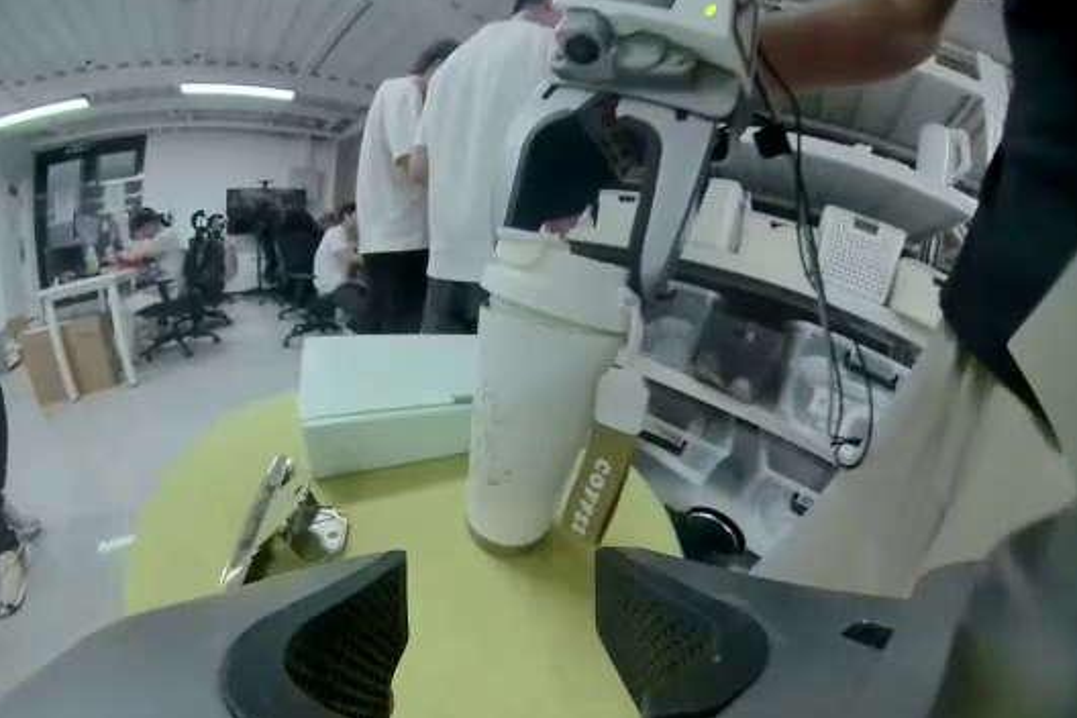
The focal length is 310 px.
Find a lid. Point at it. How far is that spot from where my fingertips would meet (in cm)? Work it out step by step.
Where the fingertips would meet: pixel (517, 541), depth ~ 11.0 cm
Lid: pixel (535, 272), depth ~ 12.7 cm
Forward = object depth - fingertip depth = 12.7 - 11.0 = 1.7 cm
Right of the fingertips ~ 0.9 cm
Down from the fingertips ~ -10.9 cm
Distance = sqrt(forward**2 + right**2 + down**2) = sqrt(1.7**2 + 0.9**2 + (-10.9)**2) = 11.1 cm
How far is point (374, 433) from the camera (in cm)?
25.2
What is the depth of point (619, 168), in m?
0.150
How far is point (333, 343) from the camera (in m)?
0.386
